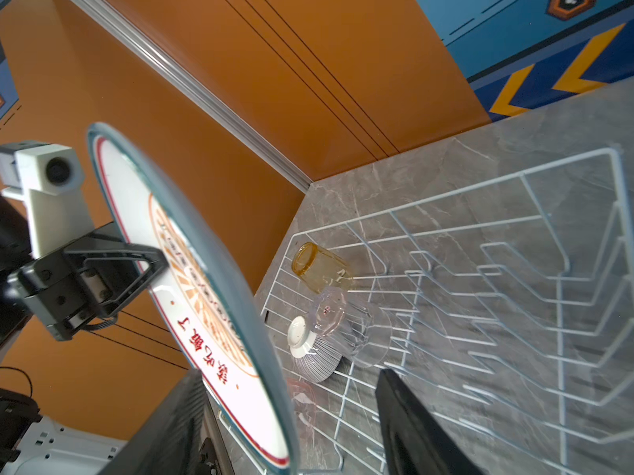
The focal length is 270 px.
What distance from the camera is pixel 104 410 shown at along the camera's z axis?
685mm

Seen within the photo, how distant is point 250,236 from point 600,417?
0.817 meters

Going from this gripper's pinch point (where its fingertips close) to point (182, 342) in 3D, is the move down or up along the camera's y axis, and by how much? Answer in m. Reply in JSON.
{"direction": "down", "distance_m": 0.035}

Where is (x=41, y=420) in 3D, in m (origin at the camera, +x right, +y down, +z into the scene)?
(-0.437, 0.273, 0.392)

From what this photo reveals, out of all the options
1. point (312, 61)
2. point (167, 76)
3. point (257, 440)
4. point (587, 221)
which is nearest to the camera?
point (257, 440)

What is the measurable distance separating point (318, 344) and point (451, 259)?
22.8 centimetres

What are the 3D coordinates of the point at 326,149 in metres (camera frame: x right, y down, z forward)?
(0.023, -0.247, 0.791)

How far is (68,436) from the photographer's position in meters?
0.404

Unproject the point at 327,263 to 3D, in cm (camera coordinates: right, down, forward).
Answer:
(1.5, 4.2, 47.6)

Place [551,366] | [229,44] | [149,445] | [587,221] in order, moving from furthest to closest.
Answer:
[229,44] → [587,221] → [551,366] → [149,445]

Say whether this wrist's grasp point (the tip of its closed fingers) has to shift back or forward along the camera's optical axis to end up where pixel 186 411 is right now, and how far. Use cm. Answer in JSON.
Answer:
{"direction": "back", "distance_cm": 2.2}

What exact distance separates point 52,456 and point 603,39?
0.925 m

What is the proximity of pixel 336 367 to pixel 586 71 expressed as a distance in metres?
0.517

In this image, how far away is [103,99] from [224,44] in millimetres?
371

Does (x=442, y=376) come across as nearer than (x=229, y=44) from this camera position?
Yes

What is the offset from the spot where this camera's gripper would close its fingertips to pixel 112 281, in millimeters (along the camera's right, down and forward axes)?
(-169, -12, 123)

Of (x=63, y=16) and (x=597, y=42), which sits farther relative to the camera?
(x=63, y=16)

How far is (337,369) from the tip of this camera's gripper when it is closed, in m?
0.390

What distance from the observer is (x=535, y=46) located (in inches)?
15.14

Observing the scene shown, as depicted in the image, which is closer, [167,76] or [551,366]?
[551,366]

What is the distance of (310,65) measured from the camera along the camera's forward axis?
561 mm

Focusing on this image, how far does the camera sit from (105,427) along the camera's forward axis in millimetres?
688

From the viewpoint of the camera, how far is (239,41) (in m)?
0.581

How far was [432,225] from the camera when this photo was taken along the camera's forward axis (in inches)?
17.99

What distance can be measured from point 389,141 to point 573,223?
0.409 metres

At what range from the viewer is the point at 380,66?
19.70 inches

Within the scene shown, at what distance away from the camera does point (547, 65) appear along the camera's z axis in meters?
0.398
